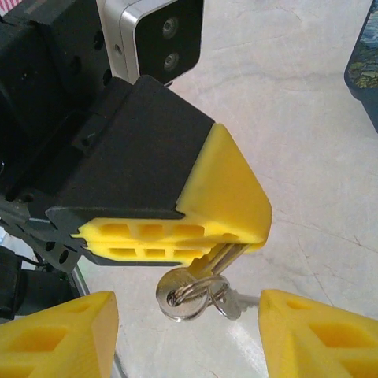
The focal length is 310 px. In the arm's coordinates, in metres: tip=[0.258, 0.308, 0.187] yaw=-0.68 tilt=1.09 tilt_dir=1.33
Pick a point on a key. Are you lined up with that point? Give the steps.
Key: pixel (190, 293)
Going straight down, the gripper lands at: (188, 306)
Gap right in the picture ≈ 0.000 m
Gap up in the picture ≈ 0.004 m
Picture right, in the arm's axes = (cos(yaw), sin(yaw)) = (cos(-0.68), sin(-0.68)) = (0.778, -0.629)
Picture up, in the arm's axes = (-sin(yaw), cos(yaw)) = (0.629, 0.778)
Move = gap right × picture right + gap up × picture up = 0.000 × (0.778, -0.629) + 0.004 × (0.629, 0.778) = (0.003, 0.003) m
Goal = tip + move = (0.258, 0.308) + (0.003, 0.003) = (0.261, 0.311) m
Distance to move = √(0.003² + 0.003²) = 0.004 m
Lined up (within 0.02 m)? 0.004 < 0.02, so yes
